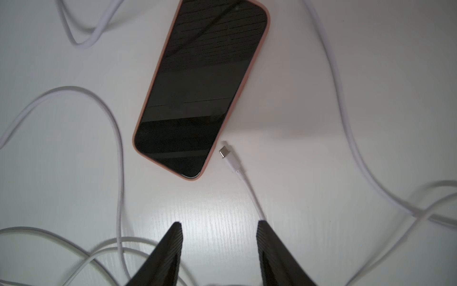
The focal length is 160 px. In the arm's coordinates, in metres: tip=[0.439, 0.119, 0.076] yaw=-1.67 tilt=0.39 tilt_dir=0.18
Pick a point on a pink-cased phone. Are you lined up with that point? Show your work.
Pink-cased phone: pixel (198, 86)
Going straight down, the gripper lands at: (230, 189)
Gap right in the picture ≈ -0.028 m
Gap up in the picture ≈ 0.091 m
Picture right, in the arm's axes = (cos(yaw), sin(yaw)) = (cos(-1.67), sin(-1.67)) = (-0.099, -0.995)
Picture up, in the arm's axes = (-sin(yaw), cos(yaw)) = (0.995, -0.099)
Move = gap right × picture right + gap up × picture up = -0.028 × (-0.099, -0.995) + 0.091 × (0.995, -0.099) = (0.093, 0.019) m
New position = tip + move = (0.439, 0.119) + (0.093, 0.019) = (0.532, 0.138) m
Distance to move = √(0.093² + 0.019²) = 0.095 m
Lined up (within 0.02 m)? 0.095 ≥ 0.02, so no
